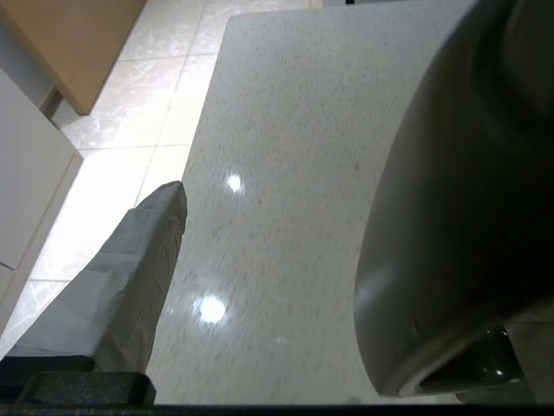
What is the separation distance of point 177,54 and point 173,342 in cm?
205.3

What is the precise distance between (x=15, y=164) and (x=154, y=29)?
1277 mm

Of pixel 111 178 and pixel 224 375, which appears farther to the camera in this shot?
pixel 111 178

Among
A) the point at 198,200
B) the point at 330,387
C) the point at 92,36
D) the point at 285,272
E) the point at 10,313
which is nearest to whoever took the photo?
the point at 330,387

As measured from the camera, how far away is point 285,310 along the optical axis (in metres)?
0.258

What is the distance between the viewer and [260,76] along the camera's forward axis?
15.86 inches

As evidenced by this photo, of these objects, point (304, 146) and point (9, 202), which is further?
point (9, 202)

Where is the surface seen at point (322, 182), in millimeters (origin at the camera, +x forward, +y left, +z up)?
(311, -38, 21)

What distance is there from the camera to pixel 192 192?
0.333 m

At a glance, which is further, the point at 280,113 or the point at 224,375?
the point at 280,113

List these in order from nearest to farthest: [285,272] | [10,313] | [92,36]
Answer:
[285,272] → [10,313] → [92,36]

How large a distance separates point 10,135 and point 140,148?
46.8 centimetres

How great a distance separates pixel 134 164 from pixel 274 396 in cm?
152.9

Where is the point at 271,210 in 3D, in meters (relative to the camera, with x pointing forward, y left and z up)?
(0.305, 0.004, -0.002)

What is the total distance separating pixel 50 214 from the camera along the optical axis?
1.490 m

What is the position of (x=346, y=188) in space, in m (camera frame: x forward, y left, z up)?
(0.304, -0.056, 0.016)

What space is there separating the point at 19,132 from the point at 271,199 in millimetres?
1411

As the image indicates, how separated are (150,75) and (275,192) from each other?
6.200 ft

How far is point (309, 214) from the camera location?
0.297 metres

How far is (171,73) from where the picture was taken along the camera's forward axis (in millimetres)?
1949

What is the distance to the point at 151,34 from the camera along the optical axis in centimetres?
220.3

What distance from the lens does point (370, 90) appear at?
1.181ft

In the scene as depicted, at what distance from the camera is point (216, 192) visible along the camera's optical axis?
326 millimetres
